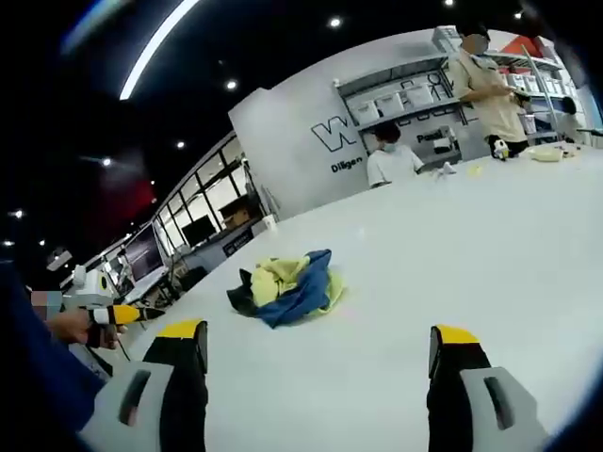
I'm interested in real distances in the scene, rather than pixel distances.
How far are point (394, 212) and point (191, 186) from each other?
5090mm

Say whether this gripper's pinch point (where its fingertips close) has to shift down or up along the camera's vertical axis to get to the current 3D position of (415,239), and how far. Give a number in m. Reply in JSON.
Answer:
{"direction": "up", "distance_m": 0.043}

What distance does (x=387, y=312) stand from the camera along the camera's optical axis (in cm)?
24.1

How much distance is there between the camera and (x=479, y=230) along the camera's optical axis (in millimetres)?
285

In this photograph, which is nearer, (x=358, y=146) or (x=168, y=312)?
(x=168, y=312)

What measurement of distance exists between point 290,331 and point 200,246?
2913 mm

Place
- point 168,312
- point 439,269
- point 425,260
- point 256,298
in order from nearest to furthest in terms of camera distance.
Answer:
point 439,269, point 425,260, point 256,298, point 168,312

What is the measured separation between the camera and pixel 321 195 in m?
2.929

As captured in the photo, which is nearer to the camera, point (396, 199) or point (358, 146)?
point (396, 199)

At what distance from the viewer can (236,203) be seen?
3.751 meters

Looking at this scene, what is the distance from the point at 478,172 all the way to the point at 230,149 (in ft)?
13.613

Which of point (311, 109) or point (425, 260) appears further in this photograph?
point (311, 109)

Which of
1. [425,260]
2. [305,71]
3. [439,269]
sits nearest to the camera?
[439,269]

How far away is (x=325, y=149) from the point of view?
2673 mm

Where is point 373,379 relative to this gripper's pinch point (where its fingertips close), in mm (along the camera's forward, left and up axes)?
(28, -51, -93)

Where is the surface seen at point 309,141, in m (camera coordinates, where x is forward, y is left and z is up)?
(2.671, 0.038, 1.334)

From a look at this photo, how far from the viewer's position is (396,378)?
145 millimetres

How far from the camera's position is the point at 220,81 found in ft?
6.746

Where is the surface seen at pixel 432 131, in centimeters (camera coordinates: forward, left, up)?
(207.9, -164.0, 139.1)

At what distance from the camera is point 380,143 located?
1.538m

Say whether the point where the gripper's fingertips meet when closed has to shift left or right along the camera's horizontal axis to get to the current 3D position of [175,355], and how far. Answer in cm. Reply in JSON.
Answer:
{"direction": "left", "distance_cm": 7.2}

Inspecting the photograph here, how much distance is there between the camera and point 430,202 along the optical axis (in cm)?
52.1

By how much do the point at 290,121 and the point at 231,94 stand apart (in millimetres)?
1161

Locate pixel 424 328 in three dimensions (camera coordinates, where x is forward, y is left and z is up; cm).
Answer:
(18.6, -13.1, -11.0)

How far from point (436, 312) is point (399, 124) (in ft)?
9.075

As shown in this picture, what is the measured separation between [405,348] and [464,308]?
0.088m

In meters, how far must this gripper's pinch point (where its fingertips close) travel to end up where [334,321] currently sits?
0.163
